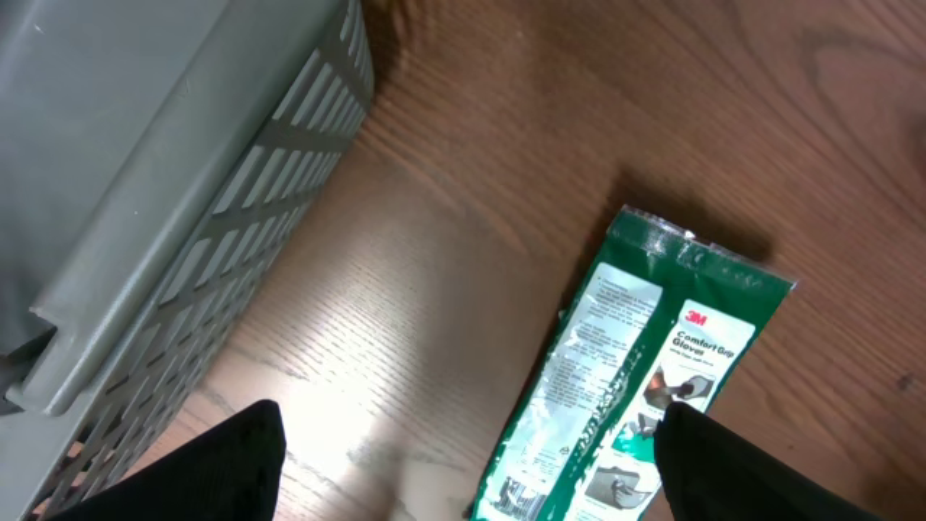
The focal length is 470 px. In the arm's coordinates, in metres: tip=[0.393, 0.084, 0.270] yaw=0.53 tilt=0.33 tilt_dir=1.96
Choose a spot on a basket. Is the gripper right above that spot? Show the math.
Basket: pixel (174, 188)
Where the gripper would land: (448, 256)
Gap right in the picture ~ -0.084 m
Gap up in the picture ~ 0.048 m
Picture right, in the arm's axes = (cos(yaw), sin(yaw)) = (cos(0.53), sin(0.53)) = (0.863, 0.506)
Picture up, in the arm's axes = (-sin(yaw), cos(yaw)) = (-0.506, 0.863)
Move = gap right * picture right + gap up * picture up = -0.084 * (0.863, 0.506) + 0.048 * (-0.506, 0.863) = (-0.097, -0.001) m
New position = tip + move = (0.393, 0.084) + (-0.097, -0.001) = (0.296, 0.083) m
Distance to move = sqrt((-0.097)**2 + (-0.001)**2) = 0.097 m
Lined up (within 0.02 m)? 0.097 >= 0.02, so no
